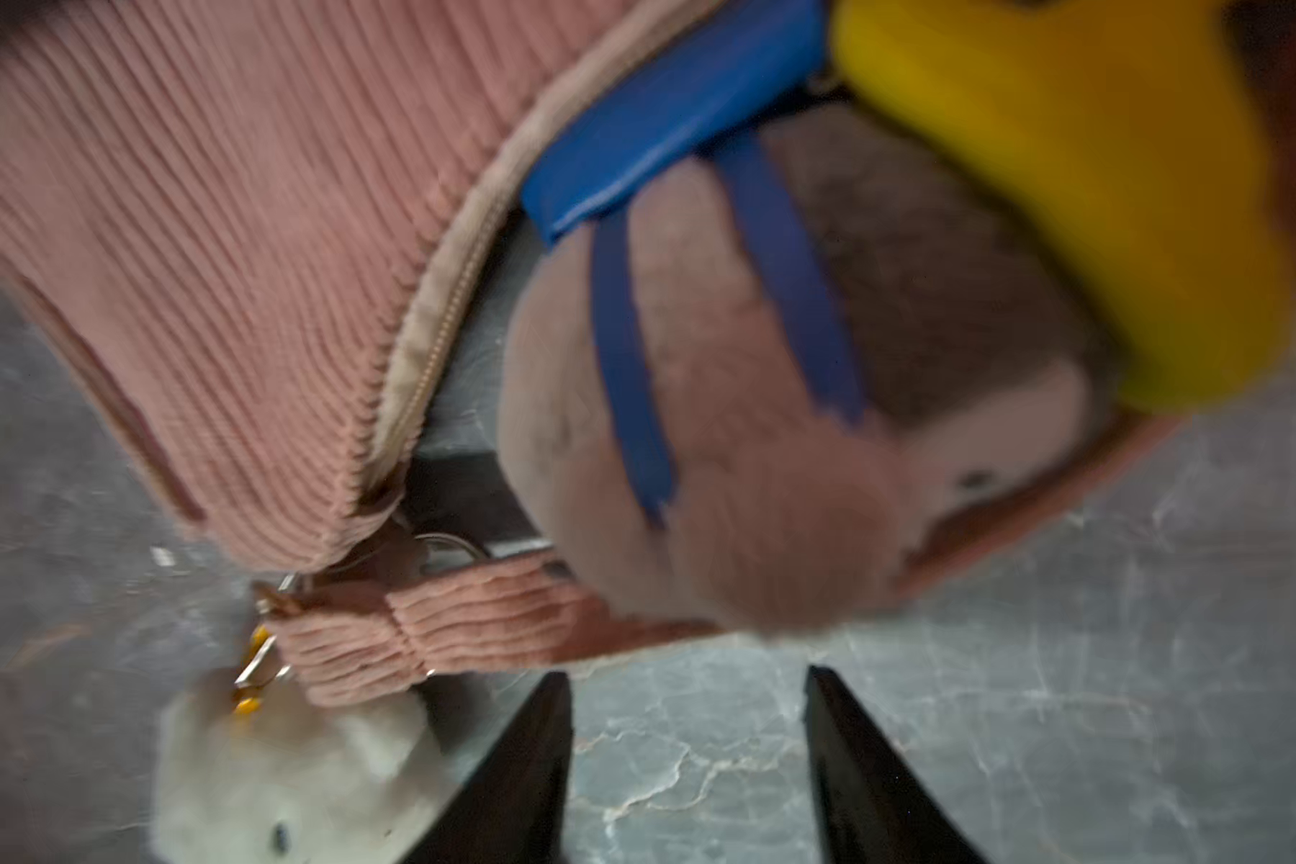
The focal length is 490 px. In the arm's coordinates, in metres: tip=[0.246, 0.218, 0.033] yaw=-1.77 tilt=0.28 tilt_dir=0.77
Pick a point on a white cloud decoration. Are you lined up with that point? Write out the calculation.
White cloud decoration: pixel (284, 777)
Going straight down, the gripper lands at: (708, 616)
Error right in the picture: about -0.099 m
Error up in the picture: about -0.037 m
Picture right, in the arm's axes = (cos(yaw), sin(yaw)) = (cos(-1.77), sin(-1.77)) = (-0.198, -0.980)
Picture up, in the arm's axes = (-sin(yaw), cos(yaw)) = (0.980, -0.198)
Move = error right * picture right + error up * picture up = -0.099 * (-0.198, -0.980) + (-0.037) * (0.980, -0.198) = (-0.017, 0.104) m
New position = tip + move = (0.246, 0.218) + (-0.017, 0.104) = (0.229, 0.322) m
Length of the move = sqrt((-0.017)^2 + 0.104^2) = 0.105 m
Lined up (within 0.02 m)? 0.105 >= 0.02, so no
